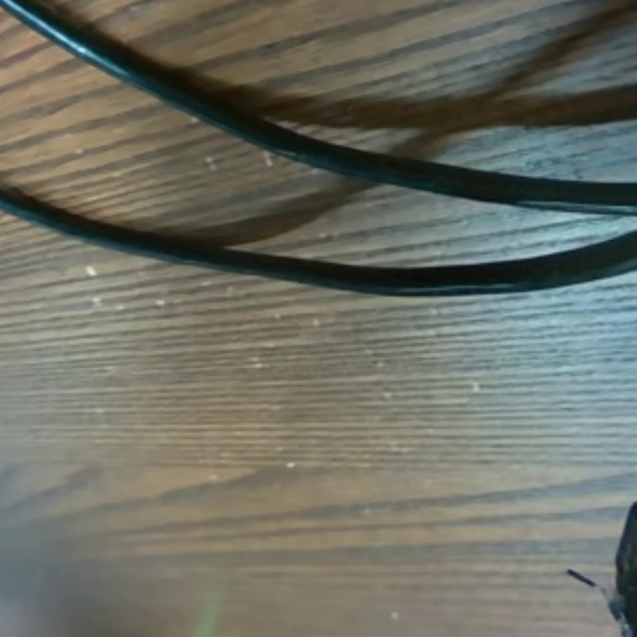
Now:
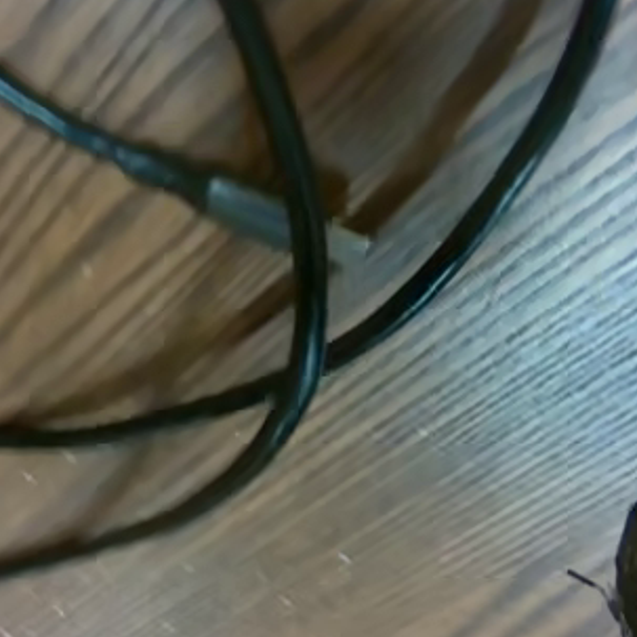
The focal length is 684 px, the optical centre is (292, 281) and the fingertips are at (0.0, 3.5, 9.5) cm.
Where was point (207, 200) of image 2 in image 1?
out of view
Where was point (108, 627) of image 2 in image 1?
[199, 334]
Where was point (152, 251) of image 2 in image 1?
out of view
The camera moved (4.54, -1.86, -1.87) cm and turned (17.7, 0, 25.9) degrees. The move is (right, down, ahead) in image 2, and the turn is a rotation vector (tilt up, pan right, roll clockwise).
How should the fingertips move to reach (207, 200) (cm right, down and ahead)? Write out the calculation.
Match in image 1: out of view, so can't triangulate
Depth by eye ≈ 11.4 cm
Right of the camera = (x - centre x) · depth / focal length = (207 - 292) · 11.4 / 684 = -1.4 cm
Down from the camera = (y - centre y) · depth / focal length = (200 - 281) · 11.4 / 684 = -1.3 cm
From the fingertips = (right, down, depth) - fingertips = (-1.4, -1.3, 11.4) - (0.0, 3.5, 9.5) = (-1.4, -4.8, 1.9) cm
Is that point where the fingertips would close? no
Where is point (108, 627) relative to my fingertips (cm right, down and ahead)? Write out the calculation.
Match in image 1: (199, 334)
Lens distortion: small
Without the rotation = (199, 334) rotated by (-17.7, 0, -25.9) degrees = (276, 592)
Shift in x = 276 - 108 = 168 px
Pixels from centre = 276 - 292 = -16 px
Depth = (focal length · move right - pixels from centre · move ahead) / shift = (684 · 4.54 - (-16) · (-1.87)) / 168 = (3105.36 - 29.92) / 168 = 3075.44 / 168 = 18.3 cm
Right of the camera ≈ -5.0 cm
Down from the camera ≈ 9.4 cm
From the fingertips = (right, down, depth) - fingertips = (-5.0, 9.4, 18.3) - (0.0, 3.5, 9.5) = (-5.0, 5.9, 8.8) cm
Is that point where the fingertips would close? no
